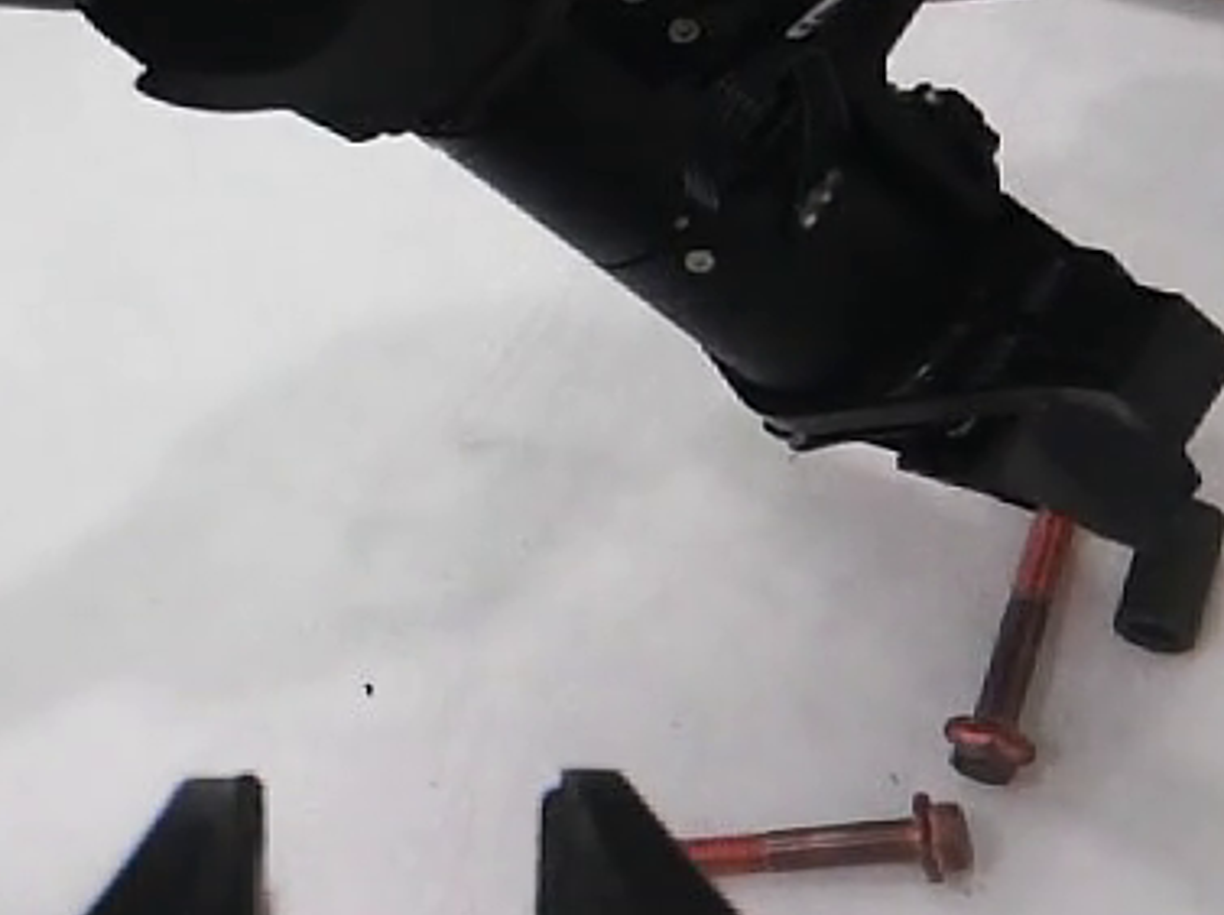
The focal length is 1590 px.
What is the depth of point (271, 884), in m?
0.433
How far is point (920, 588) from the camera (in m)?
0.403
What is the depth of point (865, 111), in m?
0.291
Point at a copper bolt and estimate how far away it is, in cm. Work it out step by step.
Pixel: (930, 841)
Opposite edges: (702, 838), (969, 838)
Span in pixels = 969 − 702 = 267 px
Real span ≈ 6.1 cm
Depth = focal length × real span ÷ span in pixels = 1590 × 6.1 ÷ 267 = 36.3 cm
